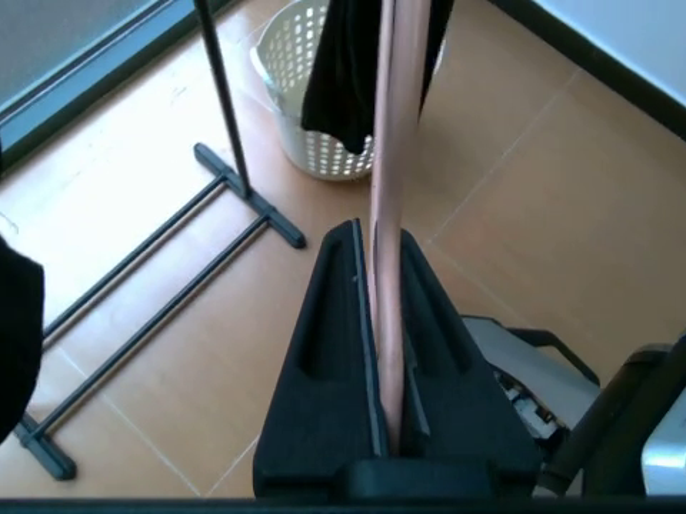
Query: whether the spot at pixel (x=110, y=119) is farther from the viewer than the spot at pixel (x=580, y=384)
(Y/N)
Result: Y
Query: How far is the spot at pixel (x=302, y=167) from where the picture was taken in metres?
Result: Roughly 1.25 m from the viewpoint.
Query: Tell me which of the spot at pixel (x=105, y=443) and the spot at pixel (x=130, y=23) is more distant from the lens.
Result: That would be the spot at pixel (x=130, y=23).
